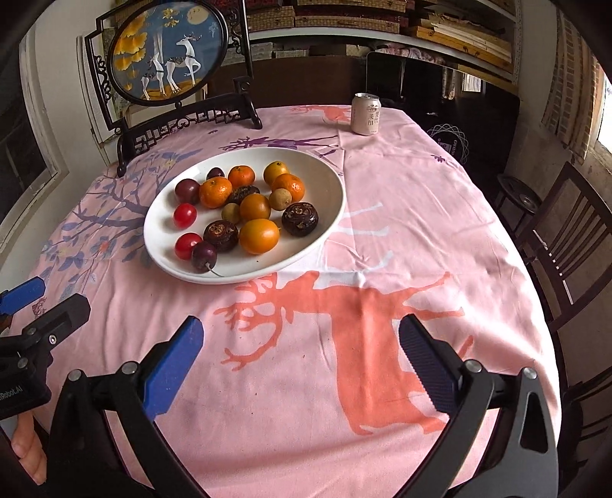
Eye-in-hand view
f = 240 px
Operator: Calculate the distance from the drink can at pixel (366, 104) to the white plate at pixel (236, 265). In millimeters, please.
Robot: approximately 414 millimeters
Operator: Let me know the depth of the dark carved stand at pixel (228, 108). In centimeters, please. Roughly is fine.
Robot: approximately 51 centimeters
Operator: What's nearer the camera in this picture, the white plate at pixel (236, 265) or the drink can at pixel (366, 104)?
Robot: the white plate
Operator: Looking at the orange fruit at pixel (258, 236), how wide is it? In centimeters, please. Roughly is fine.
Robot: approximately 4 centimeters
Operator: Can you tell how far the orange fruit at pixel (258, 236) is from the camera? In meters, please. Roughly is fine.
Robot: approximately 0.23 meters
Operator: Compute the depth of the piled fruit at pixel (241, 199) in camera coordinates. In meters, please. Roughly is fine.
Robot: approximately 0.28 meters
